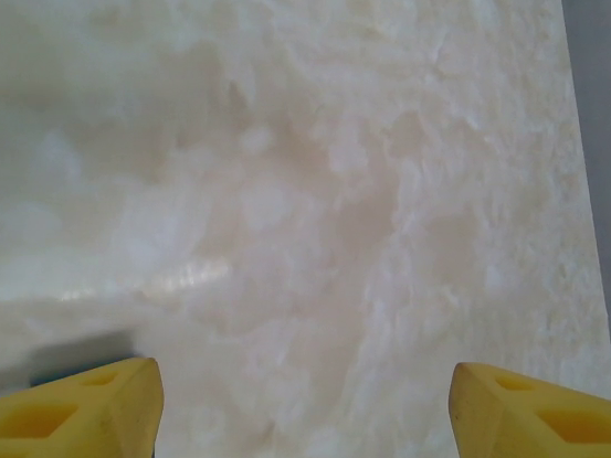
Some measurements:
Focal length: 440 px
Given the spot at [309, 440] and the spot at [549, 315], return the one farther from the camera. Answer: The spot at [549, 315]
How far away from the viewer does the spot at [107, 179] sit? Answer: Around 0.157 meters
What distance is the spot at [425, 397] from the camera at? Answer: Around 0.256 meters
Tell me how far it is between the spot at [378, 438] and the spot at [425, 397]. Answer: Around 0.042 meters
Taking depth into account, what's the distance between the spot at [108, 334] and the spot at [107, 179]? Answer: Around 0.056 meters
